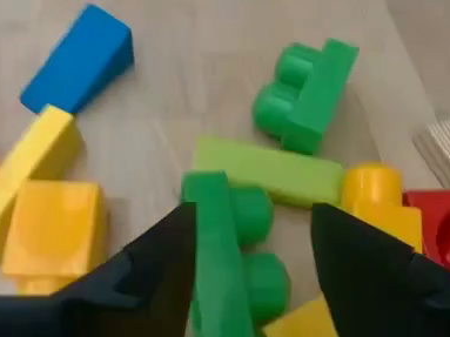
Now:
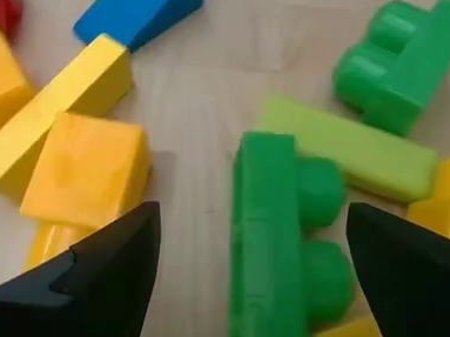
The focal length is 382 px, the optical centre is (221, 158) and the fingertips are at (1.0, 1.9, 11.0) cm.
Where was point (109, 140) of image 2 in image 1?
[71, 198]
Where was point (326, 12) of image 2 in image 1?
[240, 56]
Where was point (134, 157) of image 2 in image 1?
[94, 209]
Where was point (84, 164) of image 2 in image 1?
[51, 223]
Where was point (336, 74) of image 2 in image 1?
[254, 110]
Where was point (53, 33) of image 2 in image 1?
[1, 105]
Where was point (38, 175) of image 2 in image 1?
[12, 238]
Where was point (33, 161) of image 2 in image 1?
[5, 227]
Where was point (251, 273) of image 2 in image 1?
[204, 289]
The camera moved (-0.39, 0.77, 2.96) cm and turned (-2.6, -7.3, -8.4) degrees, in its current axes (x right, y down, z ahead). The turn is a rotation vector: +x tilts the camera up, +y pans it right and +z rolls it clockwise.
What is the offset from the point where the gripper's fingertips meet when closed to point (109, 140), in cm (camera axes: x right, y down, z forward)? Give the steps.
Match in image 1: (71, 198)
Lens distortion: small
With the camera's turn undone = (71, 198) rotated by (2.6, 7.3, 8.4) degrees = (122, 161)
Parallax in y = 161 - 140 = 21 px
Pixels from centre = 161 - 158 = 3 px
Depth = (focal length × move down - pixels from centre × move ahead) / parallax = (382 × 0.77 - 3 × 2.96) / 21 = (294.14 - 8.88) / 21 = 285.26 / 21 = 13.6 cm
Right of the camera = (x - centre x) × depth / focal length = (109 - 221) × 13.6 / 382 = -4.0 cm
Down from the camera = (y - centre y) × depth / focal length = (140 - 158) × 13.6 / 382 = -0.6 cm
From the fingertips = (right, down, depth) - fingertips = (-4.0, -0.6, 13.6) - (1.0, 1.9, 11.0) = (-5.0, -2.5, 2.6) cm
Between the fingers? no
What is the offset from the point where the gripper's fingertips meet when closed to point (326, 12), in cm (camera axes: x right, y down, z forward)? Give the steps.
Match in image 1: (240, 56)
Lens distortion: small
With the camera's turn undone = (240, 56) rotated by (2.6, 7.3, 8.4) degrees = (306, 43)
Parallax in y = 43 - 12 = 31 px
Pixels from centre = 43 - 158 = -115 px
Depth = (focal length × move down - pixels from centre × move ahead) / parallax = (382 × 0.77 - (-115) × 2.96) / 31 = (294.14 - (-340.4)) / 31 = 634.54 / 31 = 20.5 cm
Right of the camera = (x - centre x) × depth / focal length = (326 - 221) × 20.5 / 382 = 5.6 cm
Down from the camera = (y - centre y) × depth / focal length = (12 - 158) × 20.5 / 382 = -7.8 cm
From the fingertips = (right, down, depth) - fingertips = (5.6, -7.8, 20.5) - (1.0, 1.9, 11.0) = (4.6, -9.7, 9.5) cm
Between the fingers? no
